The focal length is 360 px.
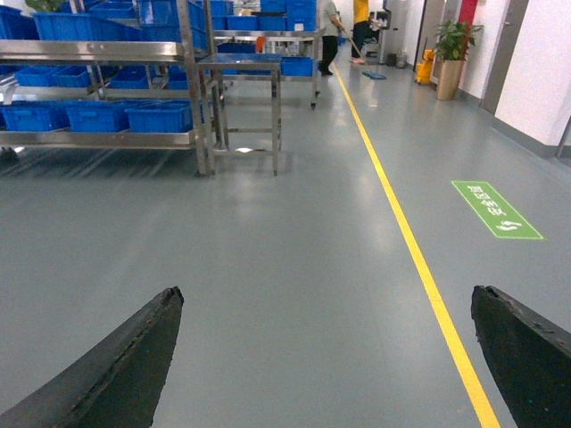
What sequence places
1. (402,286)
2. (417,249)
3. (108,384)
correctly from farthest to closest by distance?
(417,249) > (402,286) > (108,384)

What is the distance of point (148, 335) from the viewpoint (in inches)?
3.14

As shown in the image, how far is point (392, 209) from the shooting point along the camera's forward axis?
2.249 m

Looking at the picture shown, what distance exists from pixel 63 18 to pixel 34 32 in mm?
343

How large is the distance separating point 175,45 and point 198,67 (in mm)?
215

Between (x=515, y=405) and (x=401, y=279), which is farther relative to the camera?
(x=401, y=279)

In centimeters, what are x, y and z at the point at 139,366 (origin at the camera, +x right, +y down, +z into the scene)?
(-3.3, 3.1, 7.7)

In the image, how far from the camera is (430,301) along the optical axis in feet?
5.004

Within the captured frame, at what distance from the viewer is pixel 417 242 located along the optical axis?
192.0 centimetres

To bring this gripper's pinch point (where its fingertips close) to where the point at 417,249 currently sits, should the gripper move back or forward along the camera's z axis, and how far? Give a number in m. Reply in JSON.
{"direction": "forward", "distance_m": 1.767}

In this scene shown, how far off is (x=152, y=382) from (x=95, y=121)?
8.931ft

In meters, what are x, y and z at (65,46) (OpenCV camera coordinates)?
(-1.331, -1.039, 2.113)

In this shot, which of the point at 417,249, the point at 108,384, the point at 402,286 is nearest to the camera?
the point at 108,384

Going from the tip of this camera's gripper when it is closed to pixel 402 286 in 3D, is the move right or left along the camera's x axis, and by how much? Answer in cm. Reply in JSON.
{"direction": "right", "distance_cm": 49.0}

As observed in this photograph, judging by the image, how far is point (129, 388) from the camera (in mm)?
74

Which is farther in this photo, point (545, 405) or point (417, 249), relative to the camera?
point (417, 249)

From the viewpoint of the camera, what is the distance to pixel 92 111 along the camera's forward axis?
7.737 ft

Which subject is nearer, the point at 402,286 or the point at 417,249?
the point at 402,286

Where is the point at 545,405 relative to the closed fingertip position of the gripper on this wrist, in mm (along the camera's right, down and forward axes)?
(45, 16, -25)

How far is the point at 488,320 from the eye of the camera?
0.093m

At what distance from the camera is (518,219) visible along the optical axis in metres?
2.152

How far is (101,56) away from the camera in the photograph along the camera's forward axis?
7.005 ft

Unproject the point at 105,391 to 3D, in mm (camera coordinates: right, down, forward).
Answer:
(-34, 31, 66)

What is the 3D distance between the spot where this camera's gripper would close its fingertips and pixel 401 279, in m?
1.646

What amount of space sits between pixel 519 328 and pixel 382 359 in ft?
4.277

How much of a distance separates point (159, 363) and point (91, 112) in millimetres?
2727

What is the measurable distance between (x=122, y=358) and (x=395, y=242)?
194.9cm
